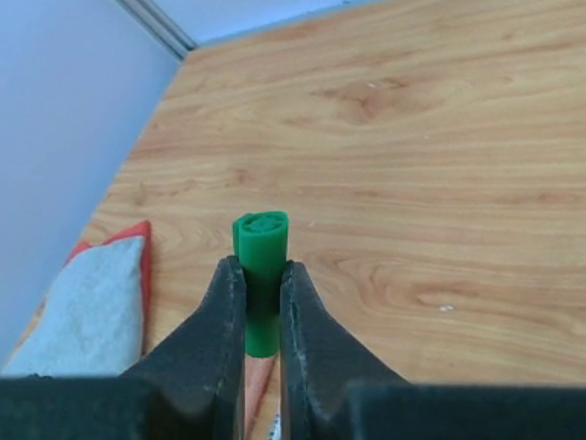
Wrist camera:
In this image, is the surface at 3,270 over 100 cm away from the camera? No.
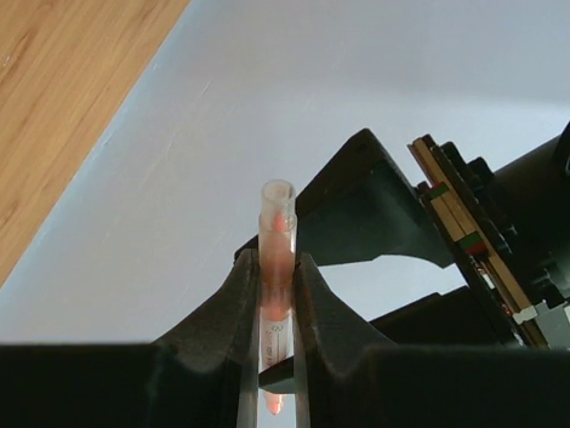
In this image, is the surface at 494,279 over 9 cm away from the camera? Yes.
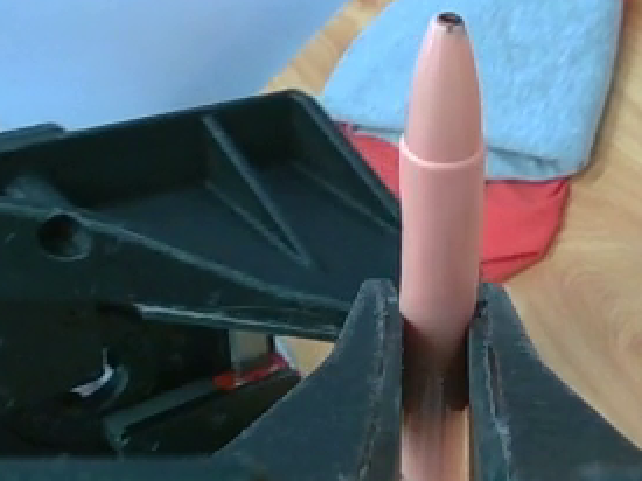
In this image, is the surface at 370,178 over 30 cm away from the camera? No.
